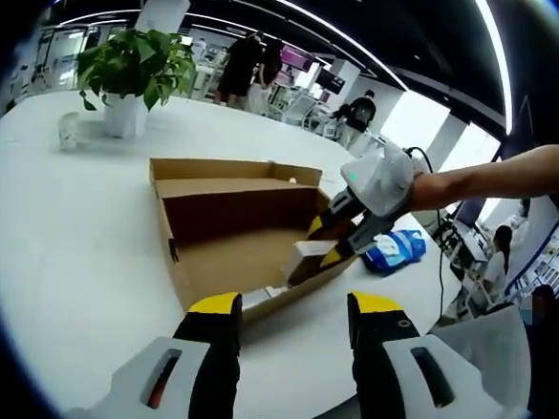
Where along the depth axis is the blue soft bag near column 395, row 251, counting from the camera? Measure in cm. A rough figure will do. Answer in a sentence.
The blue soft bag near column 395, row 251 appears at a camera distance of 43 cm.

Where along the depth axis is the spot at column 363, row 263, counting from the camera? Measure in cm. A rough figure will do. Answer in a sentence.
The spot at column 363, row 263 appears at a camera distance of 41 cm.

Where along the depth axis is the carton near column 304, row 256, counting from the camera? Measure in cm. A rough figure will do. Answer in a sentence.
The carton near column 304, row 256 appears at a camera distance of 27 cm.

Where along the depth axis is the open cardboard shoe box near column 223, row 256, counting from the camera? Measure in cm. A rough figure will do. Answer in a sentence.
The open cardboard shoe box near column 223, row 256 appears at a camera distance of 29 cm.

